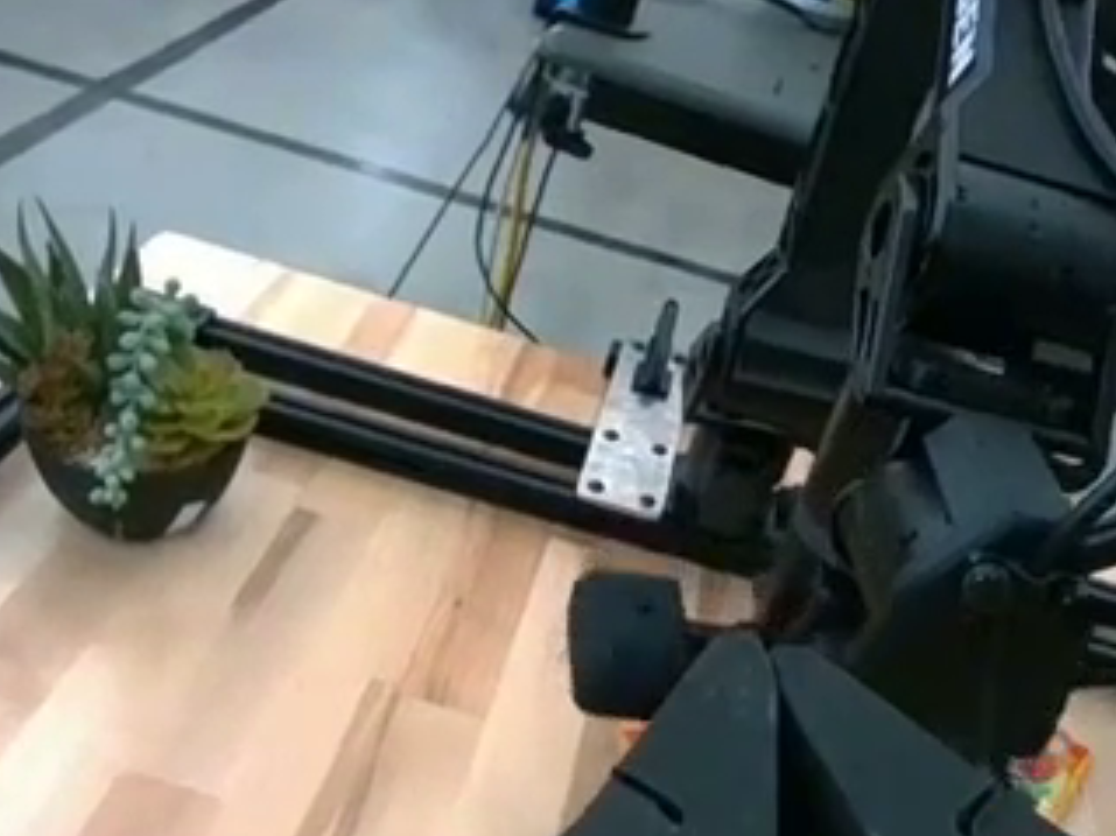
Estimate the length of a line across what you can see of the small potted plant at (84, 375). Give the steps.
True size: about 9.2 cm
Opposite edges: (21, 428), (182, 294)
Size in pixels = sqrt((182 - 21)^2 + (428 - 294)^2) = 209 px
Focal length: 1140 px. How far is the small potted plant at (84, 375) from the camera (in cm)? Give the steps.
Depth = focal length * true size / size in pixels = 1140 * 9.2 / 209 = 50.2 cm
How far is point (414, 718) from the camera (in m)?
0.511
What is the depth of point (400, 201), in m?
2.739
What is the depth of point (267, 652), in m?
0.516
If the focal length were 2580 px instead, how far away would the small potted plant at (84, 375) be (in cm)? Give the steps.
Depth = focal length * true size / size in pixels = 2580 * 9.2 / 209 = 113.6 cm
